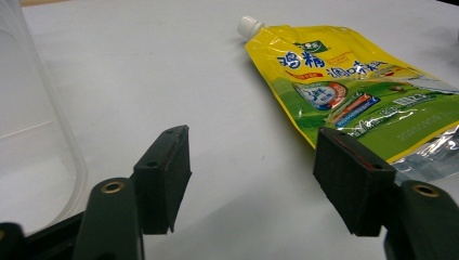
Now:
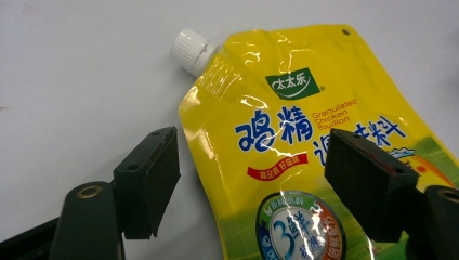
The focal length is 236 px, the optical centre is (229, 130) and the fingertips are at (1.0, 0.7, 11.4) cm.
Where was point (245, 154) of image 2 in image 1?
[283, 67]
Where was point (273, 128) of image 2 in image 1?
[299, 60]
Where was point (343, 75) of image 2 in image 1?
[343, 43]
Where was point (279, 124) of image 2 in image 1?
[303, 58]
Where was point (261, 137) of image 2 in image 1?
[292, 62]
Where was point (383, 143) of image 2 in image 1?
[374, 69]
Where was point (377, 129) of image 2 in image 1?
[370, 65]
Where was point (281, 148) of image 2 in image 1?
[305, 69]
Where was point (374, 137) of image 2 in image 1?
[368, 68]
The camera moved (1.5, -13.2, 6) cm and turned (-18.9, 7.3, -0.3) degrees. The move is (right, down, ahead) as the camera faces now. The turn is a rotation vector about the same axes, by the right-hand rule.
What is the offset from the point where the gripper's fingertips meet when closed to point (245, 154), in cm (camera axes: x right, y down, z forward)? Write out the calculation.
Same point in image 1: (283, 67)
Lens distortion: small
Corrected for the turn = (283, 67) rotated by (18.9, -7.3, 0.3) degrees = (258, -25)
Disparity in y = -25 - 154 = -179 px
Pixels from centre = -25 - 130 = -155 px
Depth = (focal length · move down - pixels from centre · move ahead) / disparity = (236 · (-13.2) - (-155) · 6) / (-179) = (-3115.2 - (-930)) / (-179) = -2185.2 / (-179) = 12.2 cm
Right of the camera = (x - centre x) · depth / focal length = (245 - 229) · 12.2 / 236 = 0.8 cm
Down from the camera = (y - centre y) · depth / focal length = (154 - 130) · 12.2 / 236 = 1.2 cm
Offset = (right, down, depth) - fingertips = (0.8, 1.2, 12.2) - (1.0, 0.7, 11.4) = (-0.2, 0.5, 0.8) cm
Would the fingertips close on that exact spot? maybe
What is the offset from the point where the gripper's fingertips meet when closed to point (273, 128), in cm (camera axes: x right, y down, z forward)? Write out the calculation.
Same point in image 1: (299, 60)
Lens distortion: small
Corrected for the turn = (299, 60) rotated by (18.9, -7.3, 0.3) degrees = (277, -33)
Disparity in y = -33 - 128 = -161 px
Pixels from centre = -33 - 130 = -163 px
Depth = (focal length · move down - pixels from centre · move ahead) / disparity = (236 · (-13.2) - (-163) · 6) / (-161) = (-3115.2 - (-978)) / (-161) = -2137.2 / (-161) = 13.3 cm
Right of the camera = (x - centre x) · depth / focal length = (273 - 229) · 13.3 / 236 = 2.5 cm
Down from the camera = (y - centre y) · depth / focal length = (128 - 130) · 13.3 / 236 = -0.1 cm
Offset = (right, down, depth) - fingertips = (2.5, -0.1, 13.3) - (1.0, 0.7, 11.4) = (1.5, -0.8, 1.9) cm
Would the fingertips close on that exact spot? no
